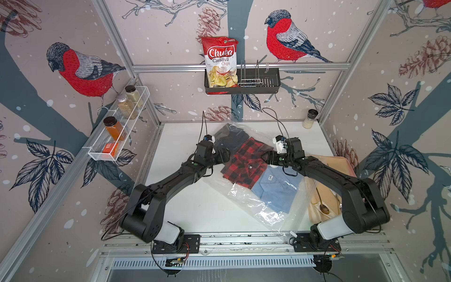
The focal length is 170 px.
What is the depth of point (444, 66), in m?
0.551
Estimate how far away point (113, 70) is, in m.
0.843
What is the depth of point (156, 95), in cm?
112.0
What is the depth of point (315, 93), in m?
1.135
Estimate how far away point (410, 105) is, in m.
0.653
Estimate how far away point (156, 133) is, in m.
1.242
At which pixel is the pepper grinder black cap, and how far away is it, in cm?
(312, 114), 111.6 cm
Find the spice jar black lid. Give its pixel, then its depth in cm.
(129, 88), 81.7 cm
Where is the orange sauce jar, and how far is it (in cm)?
(113, 127), 67.0 cm
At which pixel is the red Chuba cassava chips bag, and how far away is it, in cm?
(220, 53), 83.1 cm
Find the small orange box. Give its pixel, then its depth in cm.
(109, 148), 68.2 cm
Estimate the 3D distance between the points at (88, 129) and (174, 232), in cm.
54.7
